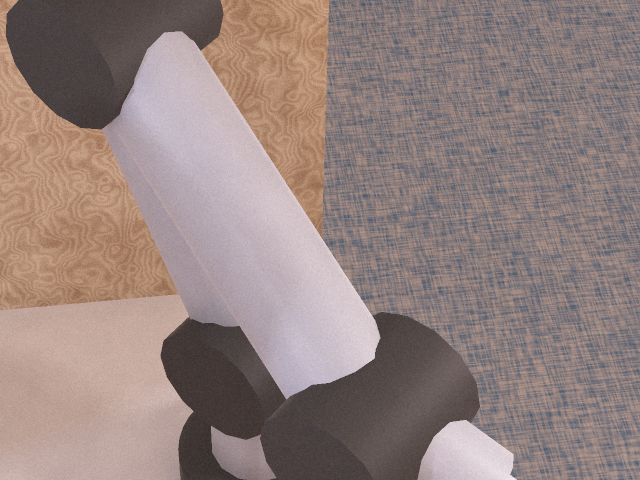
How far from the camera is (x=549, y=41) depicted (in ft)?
8.615

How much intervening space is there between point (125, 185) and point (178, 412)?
160 mm

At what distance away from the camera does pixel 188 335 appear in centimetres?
90.8

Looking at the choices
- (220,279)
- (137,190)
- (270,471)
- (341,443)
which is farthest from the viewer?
(270,471)

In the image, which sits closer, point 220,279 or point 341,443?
point 341,443

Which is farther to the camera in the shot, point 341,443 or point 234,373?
point 234,373

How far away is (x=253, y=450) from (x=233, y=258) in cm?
21.4

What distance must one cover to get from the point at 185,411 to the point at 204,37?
1.071ft

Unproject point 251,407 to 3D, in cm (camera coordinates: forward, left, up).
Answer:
(91.2, 4.0, -9.7)

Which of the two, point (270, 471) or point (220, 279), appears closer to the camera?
point (220, 279)

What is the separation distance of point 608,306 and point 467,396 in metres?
1.448

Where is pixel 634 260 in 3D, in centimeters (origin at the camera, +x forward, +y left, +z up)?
(228.4, -45.6, -3.0)

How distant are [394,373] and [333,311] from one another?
0.145 feet

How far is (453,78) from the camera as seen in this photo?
2556mm

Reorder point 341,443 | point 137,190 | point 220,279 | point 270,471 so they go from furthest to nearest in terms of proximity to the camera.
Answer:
point 270,471
point 137,190
point 220,279
point 341,443

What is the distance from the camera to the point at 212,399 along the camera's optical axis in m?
0.935

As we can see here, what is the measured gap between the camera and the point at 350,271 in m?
2.258

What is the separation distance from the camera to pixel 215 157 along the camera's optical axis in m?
0.806

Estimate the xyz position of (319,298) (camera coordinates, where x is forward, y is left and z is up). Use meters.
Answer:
(0.799, 0.000, -0.030)

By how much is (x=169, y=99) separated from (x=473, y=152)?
1.657 metres

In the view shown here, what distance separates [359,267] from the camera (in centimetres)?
226.4

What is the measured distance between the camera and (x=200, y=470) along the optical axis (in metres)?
1.008

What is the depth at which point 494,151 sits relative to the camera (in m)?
2.438
